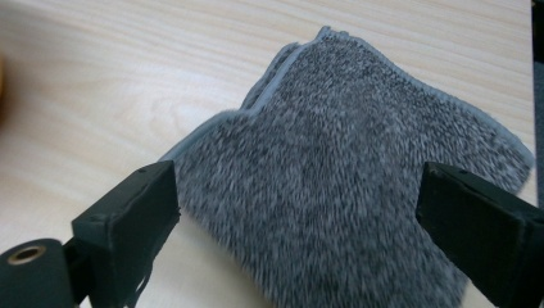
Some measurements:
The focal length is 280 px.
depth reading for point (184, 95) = 0.177 meters
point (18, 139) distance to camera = 0.162 meters
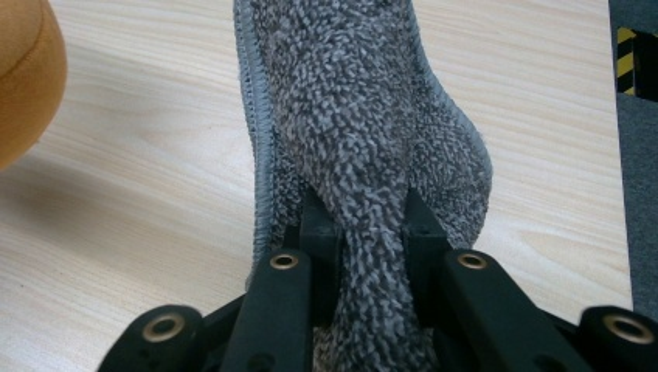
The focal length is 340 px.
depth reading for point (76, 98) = 0.237 meters
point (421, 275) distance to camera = 0.075 meters
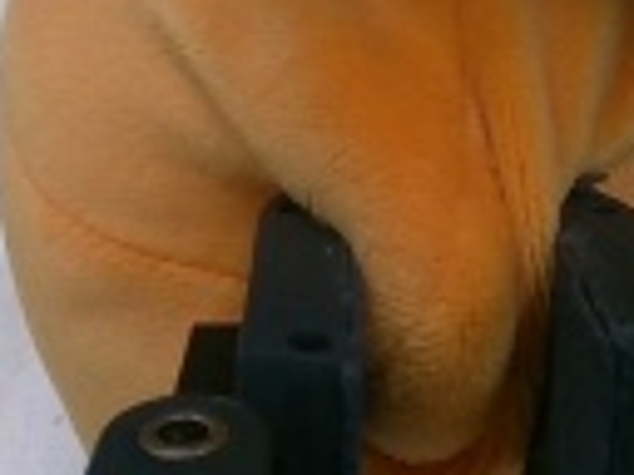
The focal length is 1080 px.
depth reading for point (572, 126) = 0.093 meters
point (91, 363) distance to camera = 0.122 meters
